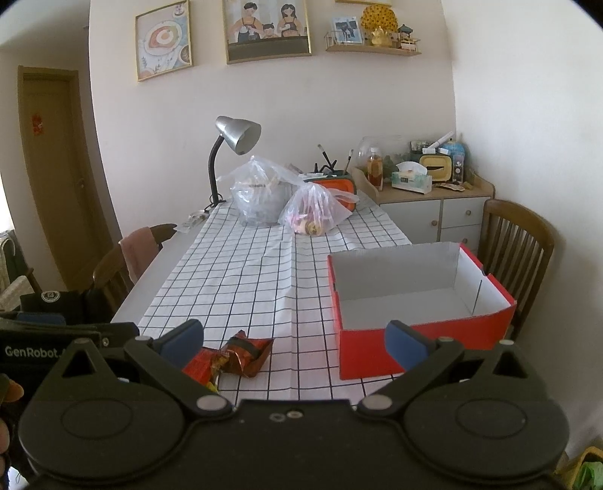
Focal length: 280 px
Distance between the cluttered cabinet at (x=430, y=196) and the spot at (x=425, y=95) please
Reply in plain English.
I get 56.2 cm.
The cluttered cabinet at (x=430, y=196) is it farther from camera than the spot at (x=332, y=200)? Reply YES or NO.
YES
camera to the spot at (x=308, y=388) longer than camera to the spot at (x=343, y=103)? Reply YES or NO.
NO
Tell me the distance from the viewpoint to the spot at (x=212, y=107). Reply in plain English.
It's 108.9 cm away.
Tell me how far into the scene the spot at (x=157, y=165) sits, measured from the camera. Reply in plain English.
Approximately 117.7 cm.
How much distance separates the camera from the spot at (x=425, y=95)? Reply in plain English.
Somewhere near 111.4 cm.
